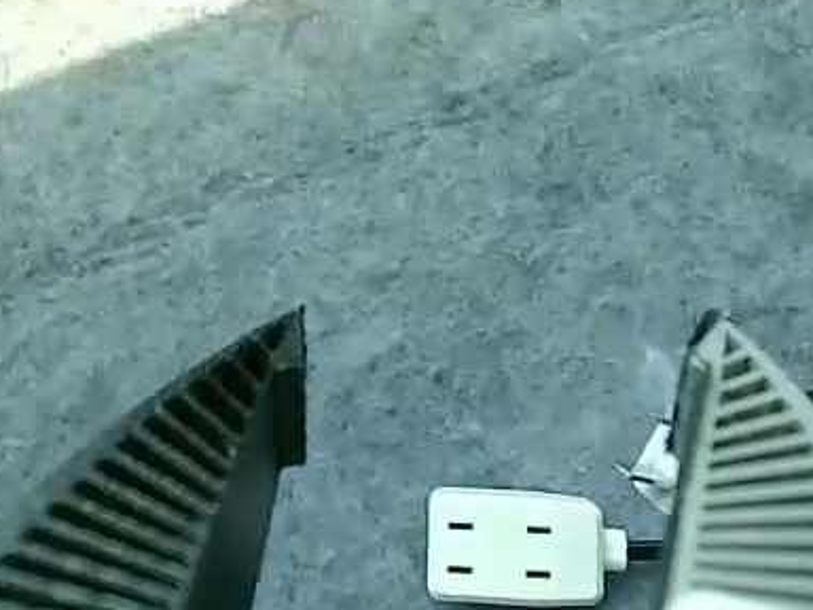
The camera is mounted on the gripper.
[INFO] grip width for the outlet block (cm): 3
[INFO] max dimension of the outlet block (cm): 6
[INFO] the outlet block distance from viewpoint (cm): 26
